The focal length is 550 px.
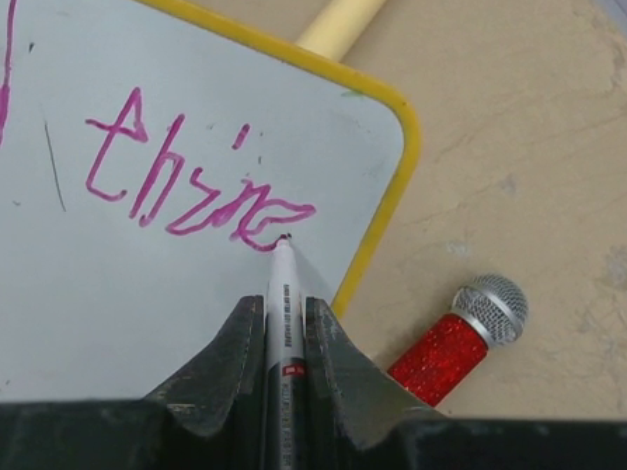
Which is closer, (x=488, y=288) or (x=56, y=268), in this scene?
(x=56, y=268)

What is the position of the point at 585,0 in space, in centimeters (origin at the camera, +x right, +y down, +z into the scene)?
(23.7, -20.4, 49.0)

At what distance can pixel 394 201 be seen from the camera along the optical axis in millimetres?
189

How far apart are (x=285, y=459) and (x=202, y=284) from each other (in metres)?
0.119

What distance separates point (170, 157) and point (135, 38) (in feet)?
0.131

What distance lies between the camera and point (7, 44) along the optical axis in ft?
0.598

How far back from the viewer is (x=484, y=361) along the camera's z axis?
411 mm

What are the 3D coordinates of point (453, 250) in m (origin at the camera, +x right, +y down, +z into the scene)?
(0.106, 0.012, 0.422)

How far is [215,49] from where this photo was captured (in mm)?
177

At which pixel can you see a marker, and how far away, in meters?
(284, 320), 0.134 meters

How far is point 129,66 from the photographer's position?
7.12 inches

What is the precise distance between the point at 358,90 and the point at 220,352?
10.8 centimetres

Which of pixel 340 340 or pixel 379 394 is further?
pixel 340 340

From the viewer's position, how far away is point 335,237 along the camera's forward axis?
19.3 cm

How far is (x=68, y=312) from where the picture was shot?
21.8cm

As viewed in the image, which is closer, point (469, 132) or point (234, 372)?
point (234, 372)

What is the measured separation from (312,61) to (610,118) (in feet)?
1.281

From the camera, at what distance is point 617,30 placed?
1.611ft
